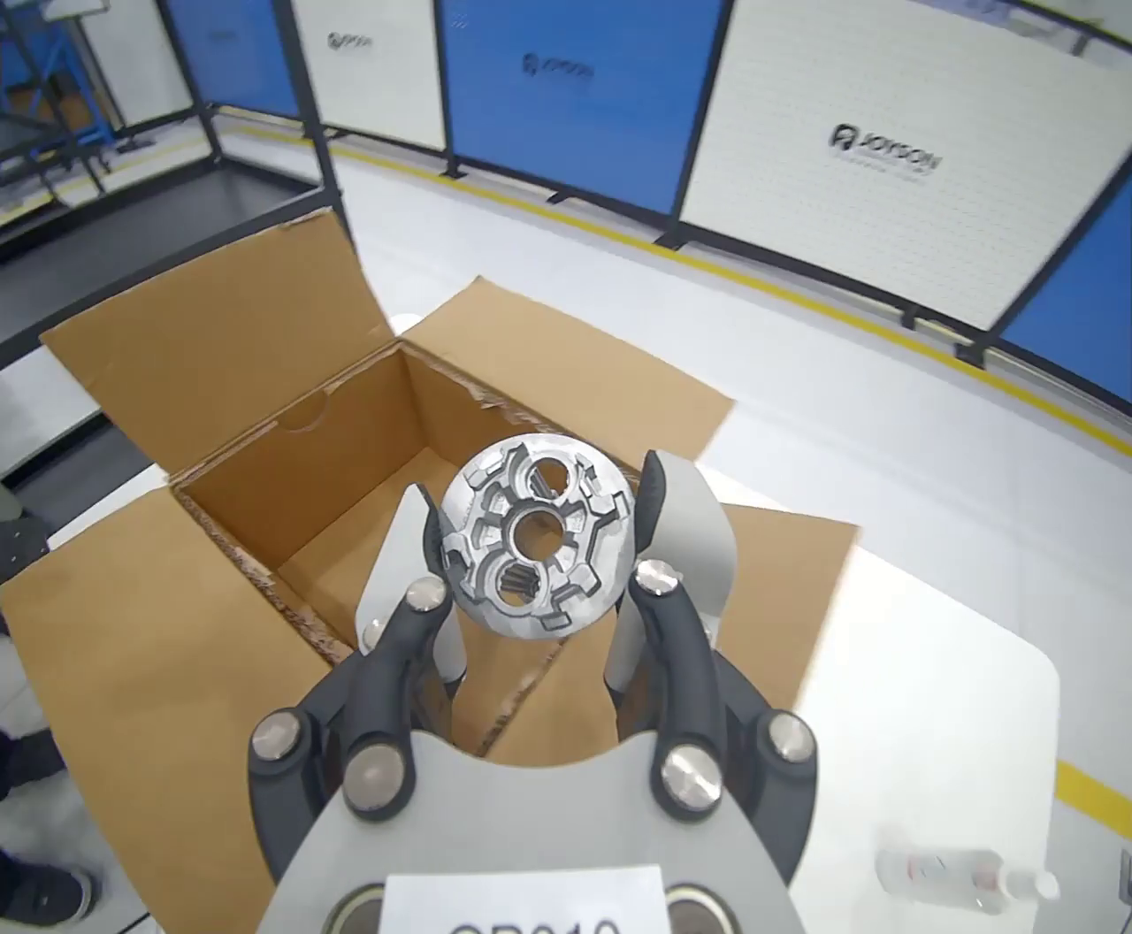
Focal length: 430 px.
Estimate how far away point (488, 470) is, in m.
0.114
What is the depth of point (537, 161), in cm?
230.7
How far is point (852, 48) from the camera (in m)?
1.408
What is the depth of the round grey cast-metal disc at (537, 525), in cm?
10.8
